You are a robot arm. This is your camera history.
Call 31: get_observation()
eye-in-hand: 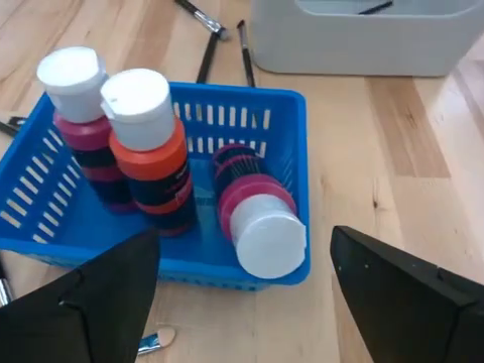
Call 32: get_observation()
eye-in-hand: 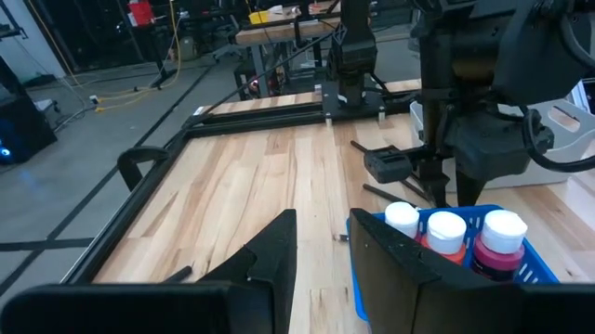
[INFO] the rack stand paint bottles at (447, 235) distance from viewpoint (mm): 225
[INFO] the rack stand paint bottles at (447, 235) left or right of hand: right
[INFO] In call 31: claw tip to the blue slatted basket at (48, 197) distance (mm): 135
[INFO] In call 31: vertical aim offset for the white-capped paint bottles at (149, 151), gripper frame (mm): 21 up
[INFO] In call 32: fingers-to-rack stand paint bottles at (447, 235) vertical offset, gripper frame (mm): 68 down
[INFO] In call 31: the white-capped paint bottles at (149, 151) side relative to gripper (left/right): left
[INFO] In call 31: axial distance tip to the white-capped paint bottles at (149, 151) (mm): 39
